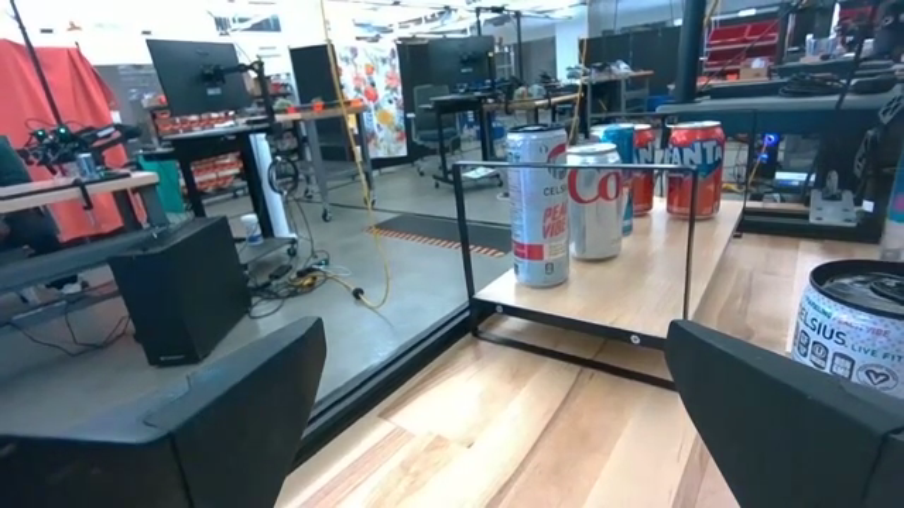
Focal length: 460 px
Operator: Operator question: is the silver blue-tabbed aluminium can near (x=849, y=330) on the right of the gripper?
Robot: Yes.
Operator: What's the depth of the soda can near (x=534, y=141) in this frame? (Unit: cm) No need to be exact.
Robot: 41
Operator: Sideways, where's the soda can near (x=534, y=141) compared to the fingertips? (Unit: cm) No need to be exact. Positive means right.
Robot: 6
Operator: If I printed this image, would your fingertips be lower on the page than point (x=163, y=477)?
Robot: No.
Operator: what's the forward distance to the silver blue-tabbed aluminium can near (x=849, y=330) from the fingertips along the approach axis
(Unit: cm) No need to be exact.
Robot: 12
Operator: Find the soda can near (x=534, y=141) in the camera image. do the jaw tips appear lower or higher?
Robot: Lower.
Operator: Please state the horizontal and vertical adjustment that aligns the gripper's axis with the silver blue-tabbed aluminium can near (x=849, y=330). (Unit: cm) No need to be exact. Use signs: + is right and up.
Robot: 20, -7
